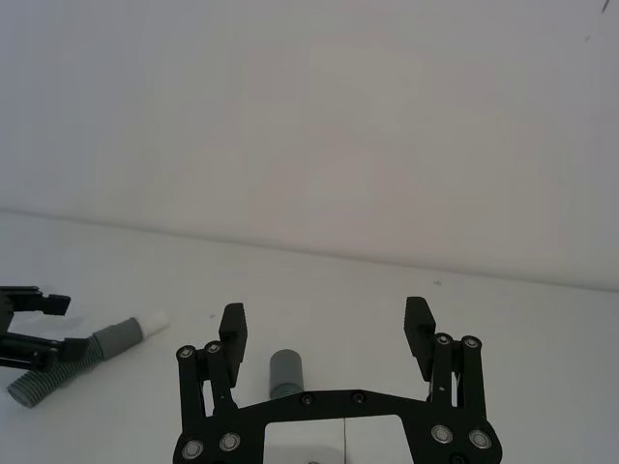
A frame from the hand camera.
Of point (x=515, y=313) and point (x=115, y=415), which sits deeper in the scene?
point (x=515, y=313)

Compute the depth of point (x=228, y=186) in camera coordinates. Roughly is fine.
20 inches

is point (x=435, y=43) closer than 40 inches to the camera
yep

Now find how far point (x=98, y=32) is from point (x=115, y=415). Roughly is fine.
16 inches

Along the viewing direction, how far away is point (x=350, y=299)? Roughly is fine.
17 inches

Tell me the distance from the viewpoint to point (x=98, y=32). Roughly is fine.
17 inches

